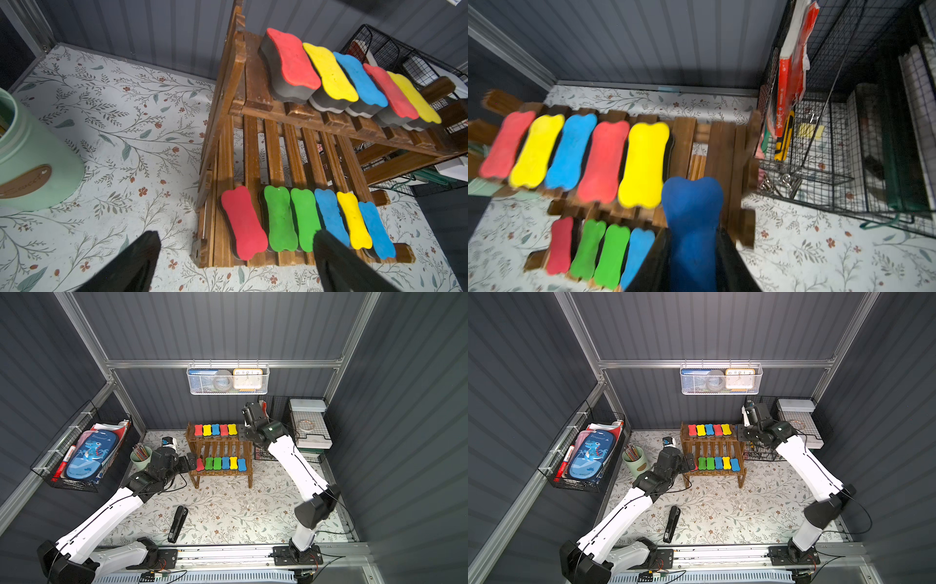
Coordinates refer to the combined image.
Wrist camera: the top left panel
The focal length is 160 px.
[INFO] the green eraser near [279, 217] depth along approach from the gripper tips: 8 centimetres
[INFO] the red eraser near [243, 222] sideways distance from gripper: 1 centimetre to the right
[INFO] the red eraser near [243, 222] ahead of fingertips along the tool axis: 6 centimetres
